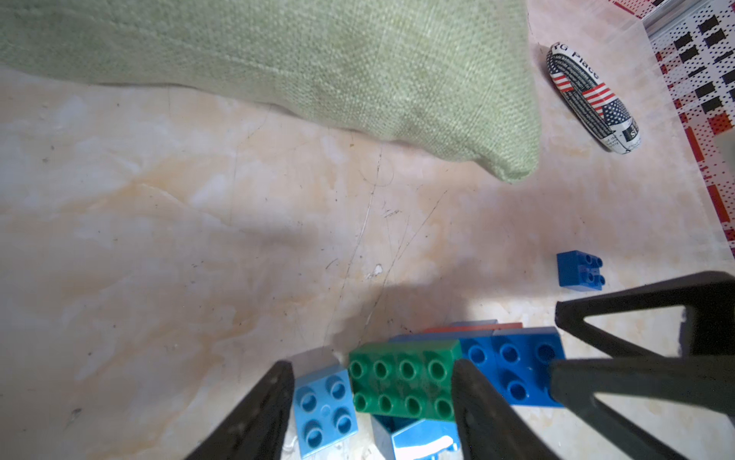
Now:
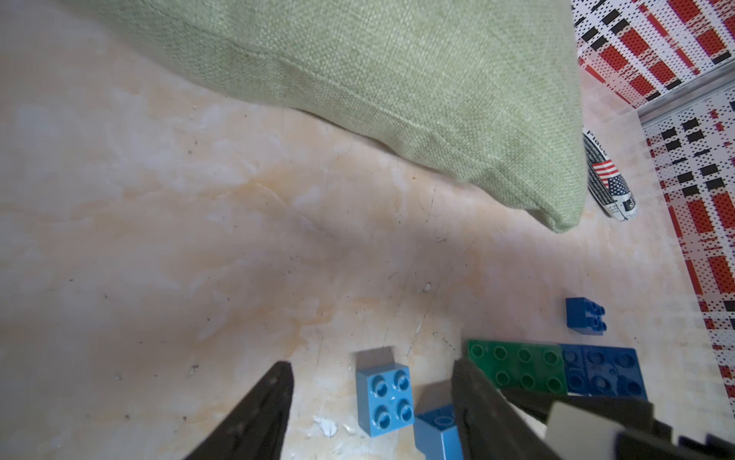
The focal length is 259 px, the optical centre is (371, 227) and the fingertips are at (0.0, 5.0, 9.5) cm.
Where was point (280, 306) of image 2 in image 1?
[184, 323]
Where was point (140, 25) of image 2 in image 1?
out of view
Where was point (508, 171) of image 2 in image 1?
[426, 114]
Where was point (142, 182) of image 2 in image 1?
out of view
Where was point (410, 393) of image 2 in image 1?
[350, 400]
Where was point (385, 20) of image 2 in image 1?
out of view
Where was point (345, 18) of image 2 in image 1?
out of view
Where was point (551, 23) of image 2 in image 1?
out of view
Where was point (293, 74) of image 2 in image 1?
[101, 33]
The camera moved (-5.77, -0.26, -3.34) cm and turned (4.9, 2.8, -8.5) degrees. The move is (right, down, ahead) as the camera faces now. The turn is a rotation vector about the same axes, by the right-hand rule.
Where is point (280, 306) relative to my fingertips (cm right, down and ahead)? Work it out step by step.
Match in image 1: (184, 323)
Lens distortion: small
Corrected for the turn = (184, 323) rotated by (-4.9, -2.8, 8.5) degrees = (142, 321)
Parallax in x = 142 − 280 = -138 px
Pixels from centre = 142 − 371 = -229 px
Depth = (focal length × move right − pixels from centre × move ahead) ÷ parallax = (259 × (-5.77) − (-229) × (-3.34)) ÷ (-138) = (-1494.43 − 764.86) ÷ (-138) = -2259.29 ÷ (-138) = 16.4 cm
Right of the camera ≈ -5.8 cm
Down from the camera ≈ 4.7 cm
Offset = (right, down, depth) − fingertips = (-5.8, 4.7, 16.4) − (0.0, 5.0, 9.5) = (-5.8, -0.3, 6.9) cm
Would the fingertips close on that exact spot? no
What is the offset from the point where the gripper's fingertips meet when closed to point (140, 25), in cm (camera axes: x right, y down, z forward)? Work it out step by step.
Match in image 1: out of view, so can't triangulate
Depth by eye ≈ 12.2 cm
Right of the camera ≈ -11.0 cm
Down from the camera ≈ -8.9 cm
Offset = (right, down, depth) − fingertips = (-11.0, -8.9, 12.2) − (0.0, 5.0, 9.5) = (-11.0, -13.9, 2.7) cm
Would the fingertips close on that exact spot? no
